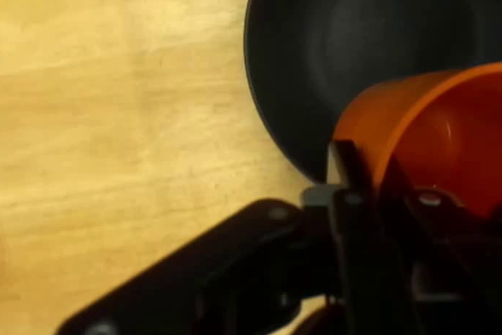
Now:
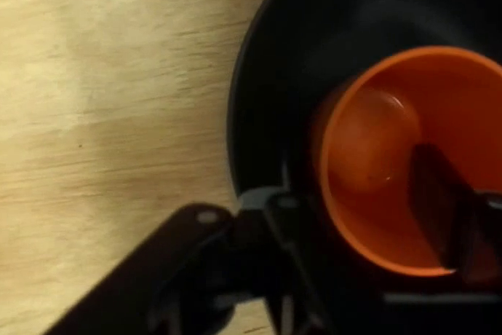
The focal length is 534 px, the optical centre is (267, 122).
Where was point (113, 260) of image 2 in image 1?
[183, 149]
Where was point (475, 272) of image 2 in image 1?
on the gripper
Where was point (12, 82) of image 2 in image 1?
[116, 16]
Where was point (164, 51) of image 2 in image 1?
out of view
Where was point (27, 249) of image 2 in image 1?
[125, 137]
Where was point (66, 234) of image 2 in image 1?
[151, 128]
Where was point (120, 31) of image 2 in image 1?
out of view
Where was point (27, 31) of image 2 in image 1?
out of view
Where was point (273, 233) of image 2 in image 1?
on the gripper
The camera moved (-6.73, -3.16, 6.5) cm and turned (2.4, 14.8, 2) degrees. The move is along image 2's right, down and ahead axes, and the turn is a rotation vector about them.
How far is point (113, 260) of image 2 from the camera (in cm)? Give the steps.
In image 1: (183, 149)
Lens distortion: small
Without the rotation = (183, 149) rotated by (-2.4, -14.8, -2) degrees = (33, 180)
Disparity in x = 33 - 113 = -80 px
Pixels from centre = 33 - 267 = -234 px
Depth = (focal length * move right - pixels from centre * move ahead) / disparity = (534 * (-6.73) - (-234) * 6.5) / (-80) = (-3593.82 - (-1521)) / (-80) = -2072.82 / (-80) = 25.9 cm
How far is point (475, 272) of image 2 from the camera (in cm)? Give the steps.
In image 1: it moves with the camera, so can't triangulate
Depth by eye ≈ 12.1 cm
